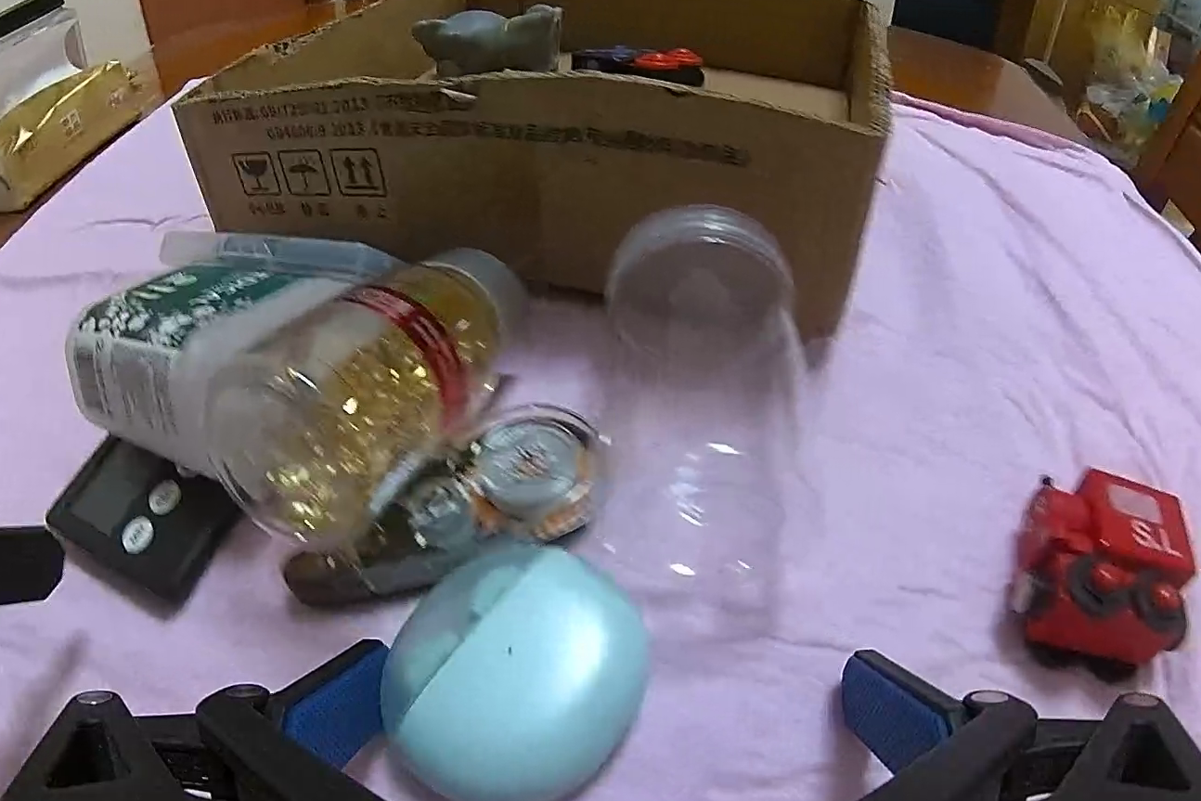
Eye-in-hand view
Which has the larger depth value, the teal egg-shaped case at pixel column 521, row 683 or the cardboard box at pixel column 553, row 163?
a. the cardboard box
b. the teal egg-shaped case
a. the cardboard box
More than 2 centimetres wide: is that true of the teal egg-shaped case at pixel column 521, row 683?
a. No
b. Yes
b. Yes
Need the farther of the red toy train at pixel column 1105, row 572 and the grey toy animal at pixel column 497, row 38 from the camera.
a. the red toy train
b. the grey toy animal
b. the grey toy animal
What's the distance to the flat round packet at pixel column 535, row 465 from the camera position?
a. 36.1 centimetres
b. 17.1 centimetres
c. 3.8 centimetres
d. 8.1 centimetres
b. 17.1 centimetres
